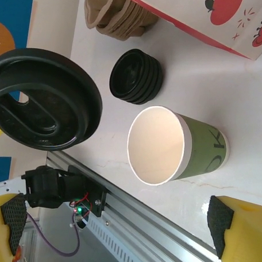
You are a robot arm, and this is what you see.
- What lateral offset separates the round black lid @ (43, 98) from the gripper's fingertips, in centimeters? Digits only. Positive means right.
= -4.8
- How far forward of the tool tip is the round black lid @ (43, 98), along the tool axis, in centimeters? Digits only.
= 7.0
